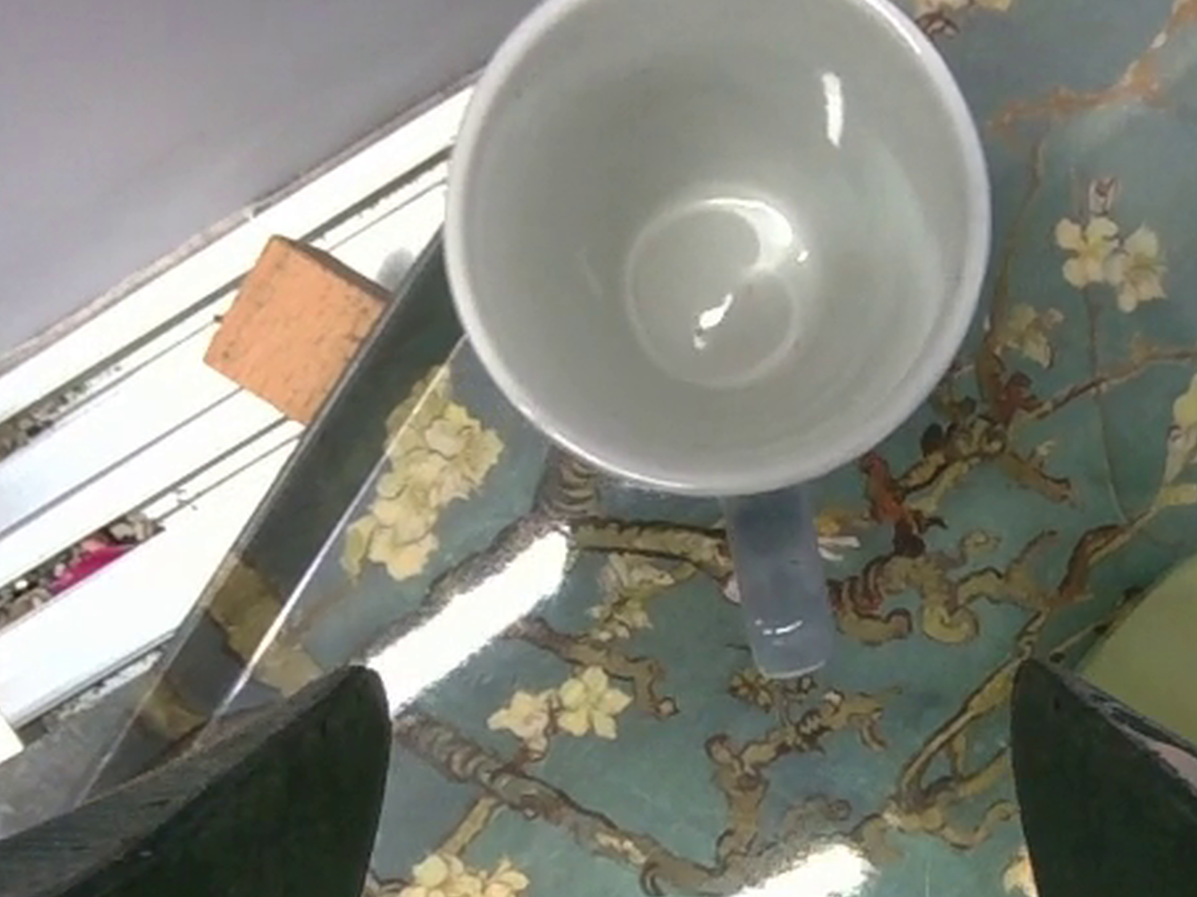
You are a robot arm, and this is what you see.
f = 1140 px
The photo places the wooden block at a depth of 0.22 m.
